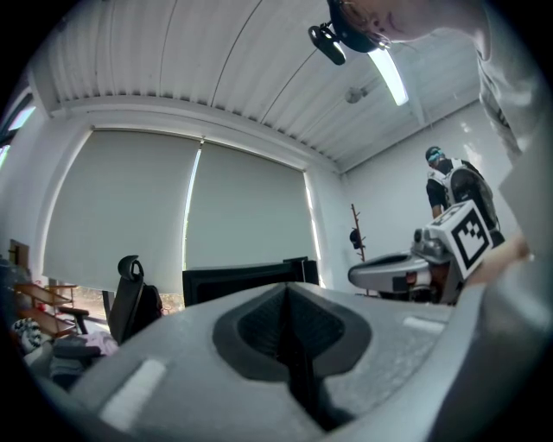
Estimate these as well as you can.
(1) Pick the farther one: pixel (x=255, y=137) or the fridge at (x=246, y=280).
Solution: pixel (x=255, y=137)
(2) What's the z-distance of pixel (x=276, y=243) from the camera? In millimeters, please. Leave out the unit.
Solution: 1852
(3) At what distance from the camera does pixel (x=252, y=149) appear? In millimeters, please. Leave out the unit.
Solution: 1984
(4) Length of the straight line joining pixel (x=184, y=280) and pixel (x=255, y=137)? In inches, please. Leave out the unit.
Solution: 88.2
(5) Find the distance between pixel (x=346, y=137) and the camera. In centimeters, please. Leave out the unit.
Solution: 221.6
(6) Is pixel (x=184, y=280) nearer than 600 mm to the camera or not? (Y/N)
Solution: Y
